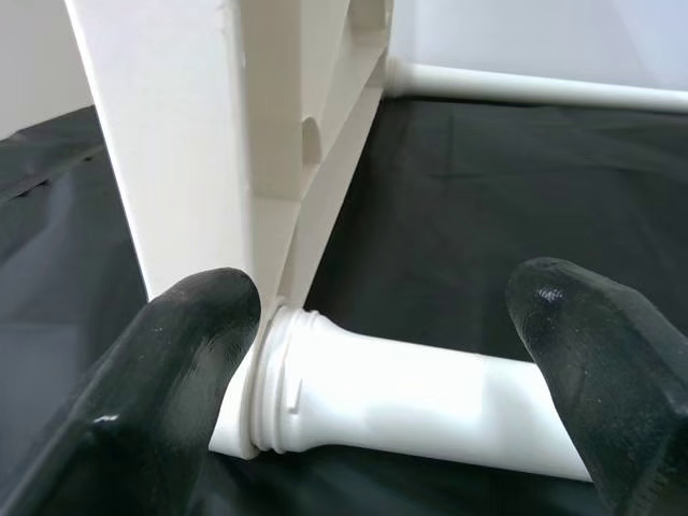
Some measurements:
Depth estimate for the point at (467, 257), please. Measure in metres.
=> Maybe 0.250 meters.
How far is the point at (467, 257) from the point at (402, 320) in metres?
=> Approximately 0.069 meters.
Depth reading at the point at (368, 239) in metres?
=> 0.262 meters from the camera.
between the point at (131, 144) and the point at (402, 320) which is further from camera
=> The point at (402, 320) is deeper.
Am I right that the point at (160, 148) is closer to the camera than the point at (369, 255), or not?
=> yes
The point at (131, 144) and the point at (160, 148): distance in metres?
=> They're about 0.008 meters apart.
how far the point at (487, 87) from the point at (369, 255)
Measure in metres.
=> Just about 0.401 meters.
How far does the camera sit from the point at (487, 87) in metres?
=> Roughly 0.548 meters from the viewpoint.
